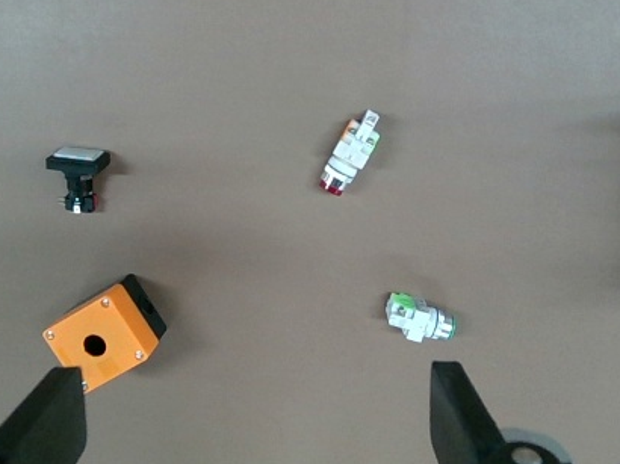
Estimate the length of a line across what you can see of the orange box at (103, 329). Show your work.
True size: about 7.4 cm
Opposite edges: (86, 301), (128, 369)
Apparent size = sqrt((128 - 86)^2 + (369 - 301)^2) = 80 px
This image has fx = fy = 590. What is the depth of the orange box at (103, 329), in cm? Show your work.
Depth = focal length * true size / apparent size = 590 * 7.4 / 80 = 54.6 cm
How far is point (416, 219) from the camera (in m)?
0.562
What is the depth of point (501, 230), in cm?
55.7
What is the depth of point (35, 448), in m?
0.122
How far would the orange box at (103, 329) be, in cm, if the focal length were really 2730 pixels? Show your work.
Depth = focal length * true size / apparent size = 2730 * 7.4 / 80 = 252.5 cm
